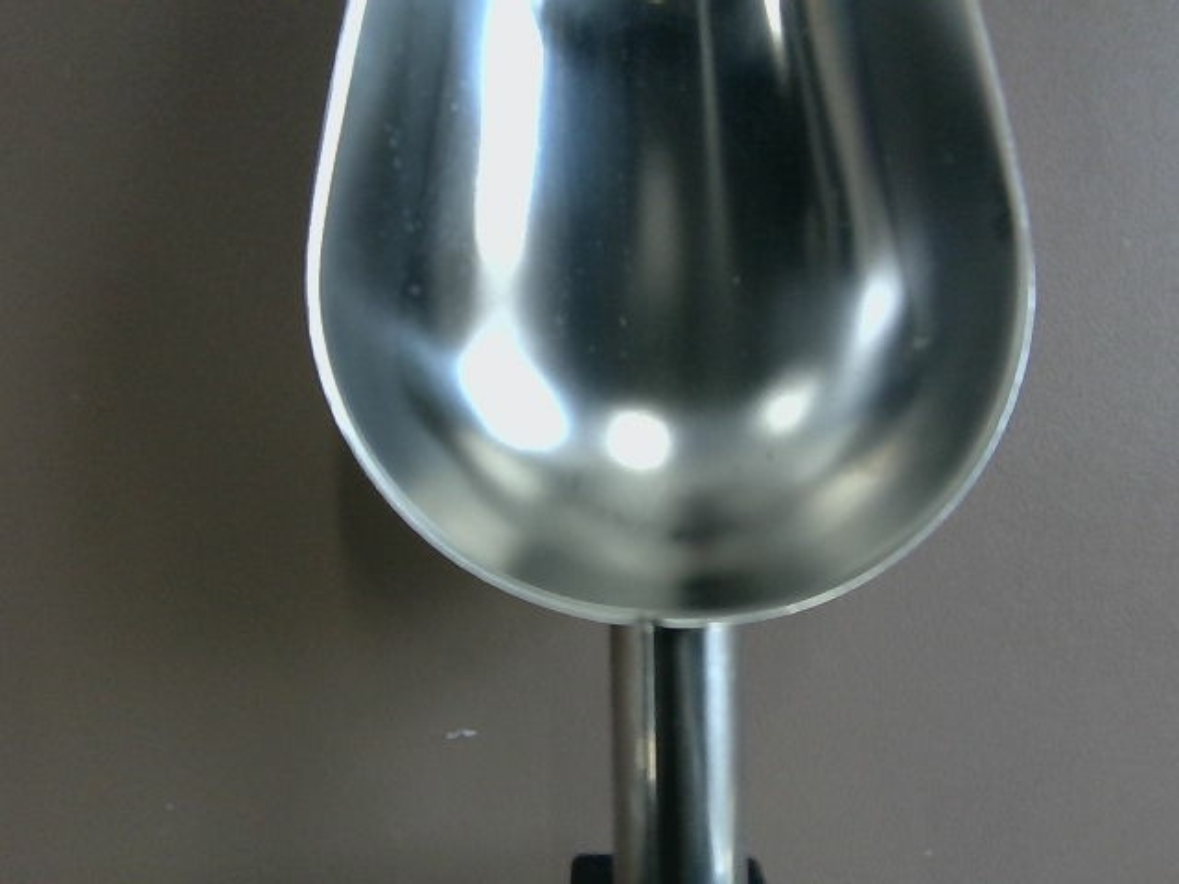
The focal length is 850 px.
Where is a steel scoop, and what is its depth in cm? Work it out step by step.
Location: (669, 271)
Edge pixels: (349, 442), (995, 442)
Span in pixels = 995 - 349 = 646 px
Actual span: about 9.5 cm
Depth = focal length * actual span / span in pixels = 850 * 9.5 / 646 = 12.5 cm
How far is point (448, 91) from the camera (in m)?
0.129
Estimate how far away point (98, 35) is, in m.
0.154
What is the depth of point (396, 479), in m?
0.121
